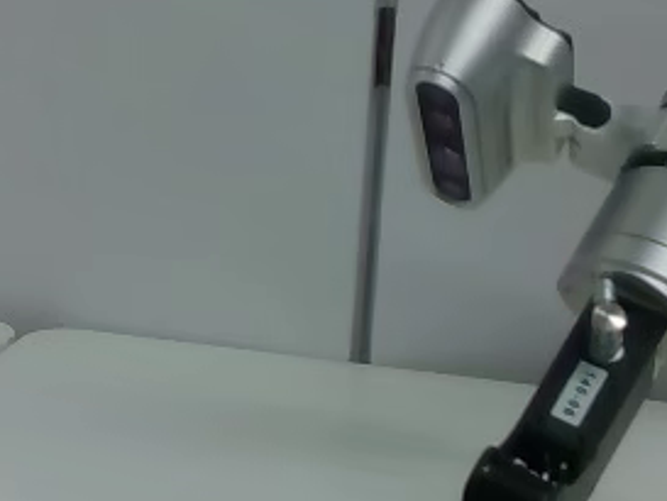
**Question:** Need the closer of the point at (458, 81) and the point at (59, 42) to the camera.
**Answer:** point at (458, 81)

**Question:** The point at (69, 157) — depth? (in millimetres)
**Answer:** 857

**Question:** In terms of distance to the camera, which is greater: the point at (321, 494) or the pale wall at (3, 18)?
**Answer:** pale wall at (3, 18)

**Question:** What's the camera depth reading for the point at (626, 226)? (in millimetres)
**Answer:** 510

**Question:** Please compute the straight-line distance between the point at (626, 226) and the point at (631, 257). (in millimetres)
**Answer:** 14

